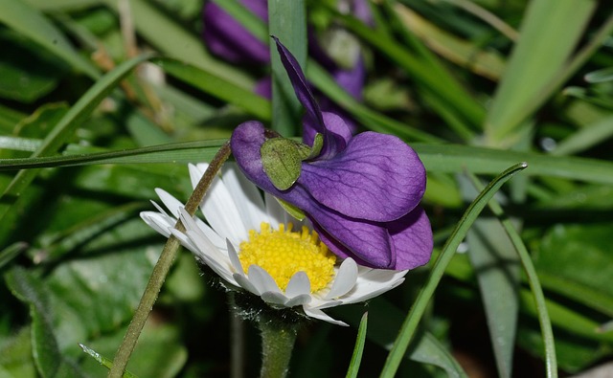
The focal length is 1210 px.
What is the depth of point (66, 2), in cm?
14.8
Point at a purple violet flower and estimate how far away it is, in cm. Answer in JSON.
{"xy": [348, 184], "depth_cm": 9.7}
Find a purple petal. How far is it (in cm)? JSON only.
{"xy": [368, 178], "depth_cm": 9.7}
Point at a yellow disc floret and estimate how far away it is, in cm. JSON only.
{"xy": [288, 255], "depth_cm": 10.3}
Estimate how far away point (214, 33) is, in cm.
14.7
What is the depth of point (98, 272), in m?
0.131
